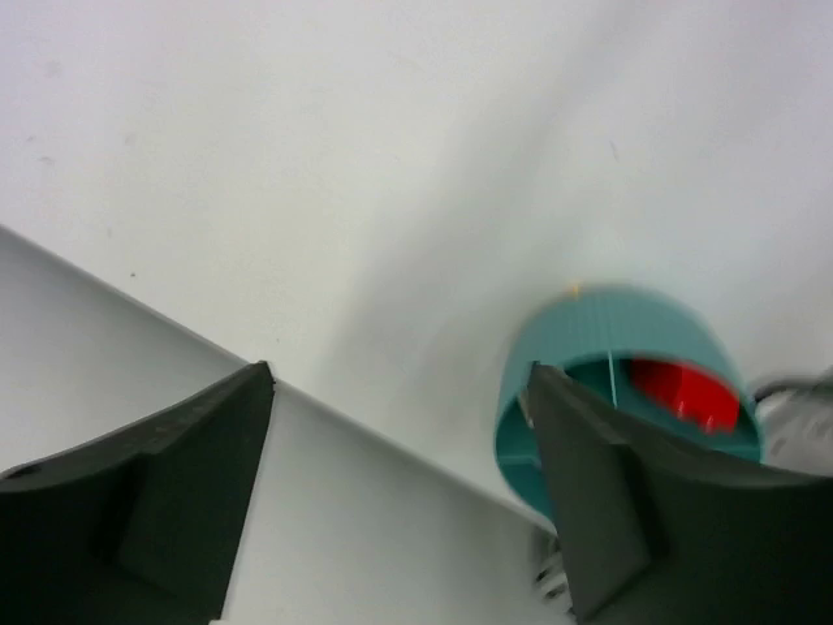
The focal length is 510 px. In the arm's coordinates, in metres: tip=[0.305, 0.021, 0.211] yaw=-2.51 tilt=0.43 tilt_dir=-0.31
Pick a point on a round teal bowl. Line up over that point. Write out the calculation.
Round teal bowl: at (591, 331)
Going straight down, the gripper lands at: (495, 181)
Offset right in the image ≈ 0.067 m
Offset up in the image ≈ -0.060 m
Image right, in the arm's axes = (cos(yaw), sin(yaw)) = (cos(-2.51), sin(-2.51)) = (-0.807, -0.590)
Image up, in the arm's axes = (-sin(yaw), cos(yaw)) = (0.590, -0.807)
Move = offset right * image right + offset up * image up = 0.067 * (-0.807, -0.590) + (-0.060) * (0.590, -0.807) = (-0.089, 0.009) m
New position = tip + move = (0.305, 0.021) + (-0.089, 0.009) = (0.216, 0.030) m
Length of the move = sqrt((-0.089)^2 + 0.009^2) = 0.089 m
Lined up to begin with (within 0.02 m)? 0.089 >= 0.02, so no
